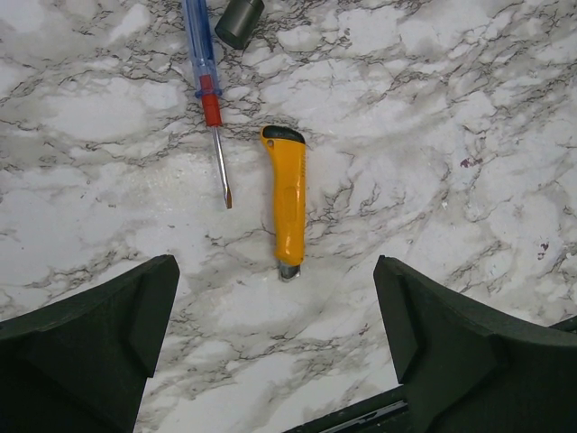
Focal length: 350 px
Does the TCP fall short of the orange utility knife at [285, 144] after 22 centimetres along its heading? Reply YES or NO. NO
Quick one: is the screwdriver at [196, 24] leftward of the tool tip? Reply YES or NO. YES
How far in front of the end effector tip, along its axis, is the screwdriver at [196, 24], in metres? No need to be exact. 0.23 metres.
